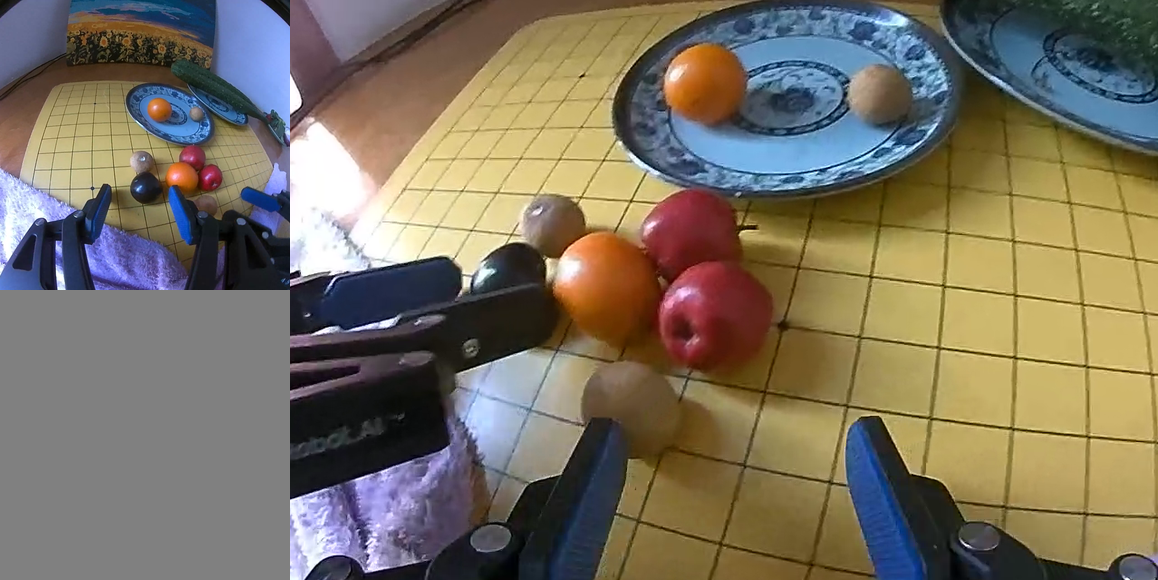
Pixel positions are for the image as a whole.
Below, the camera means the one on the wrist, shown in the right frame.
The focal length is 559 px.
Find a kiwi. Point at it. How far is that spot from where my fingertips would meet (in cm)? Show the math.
Where the fingertips would meet: pixel (743, 441), depth ≈ 12.9 cm
Kiwi: pixel (631, 406), depth ≈ 13.8 cm
Forward = object depth - fingertip depth = 13.8 - 12.9 = 0.9 cm
Right of the fingertips ≈ -2.8 cm
Down from the fingertips ≈ -0.6 cm
Distance = √(forward² + right² + down²) = √(0.9² + (-2.8)² + (-0.6)²) = 3.0 cm
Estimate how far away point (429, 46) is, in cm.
38.8
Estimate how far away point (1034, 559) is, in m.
0.07
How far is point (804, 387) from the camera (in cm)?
15.7
